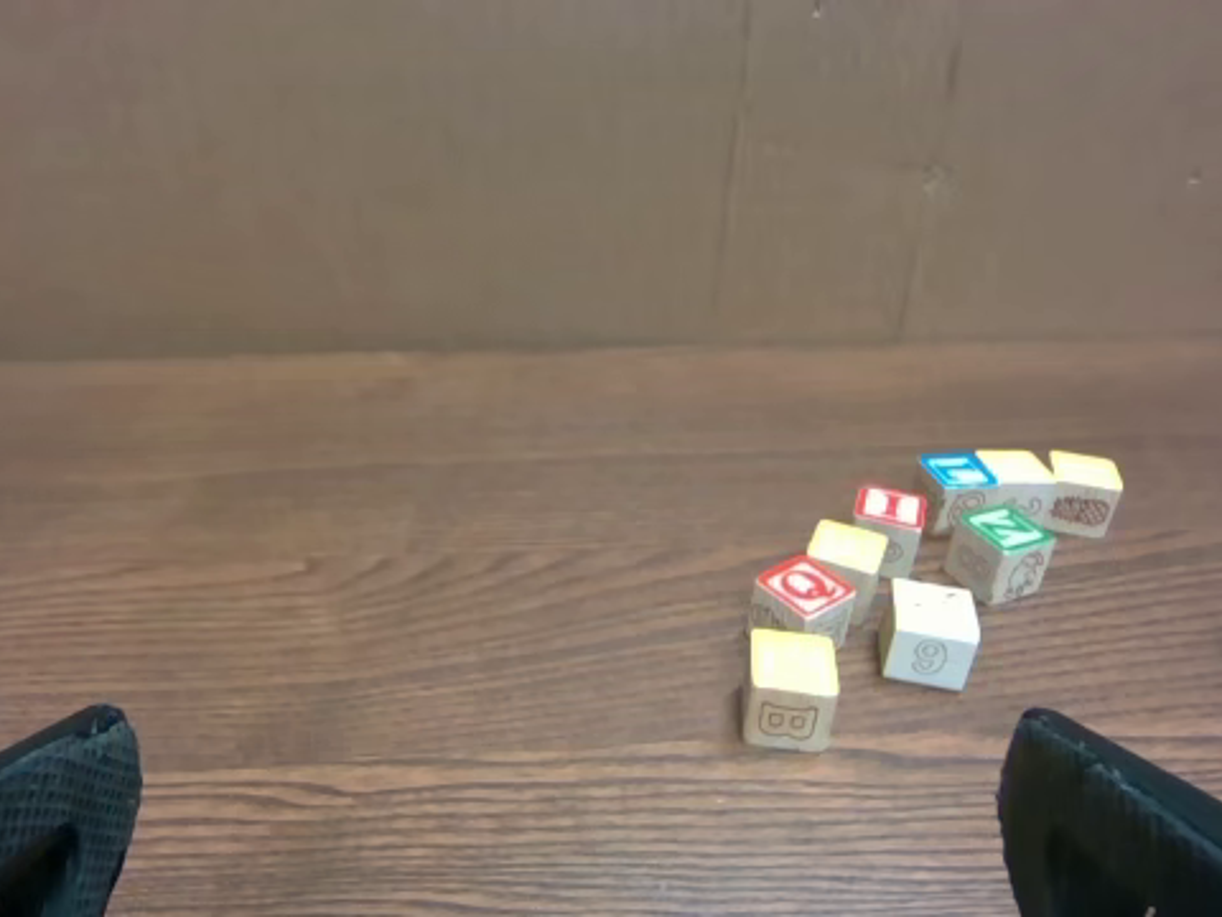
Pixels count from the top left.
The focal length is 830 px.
**From the viewpoint of someone looking back toward the camera, is the green-faced block at (1004, 551) right of the yellow block at (800, 681)?**
no

**In a left-right flipped copy of this picture, which side would the yellow block at (800, 681) be on relative to the green-faced block at (1004, 551), left or right?**
right

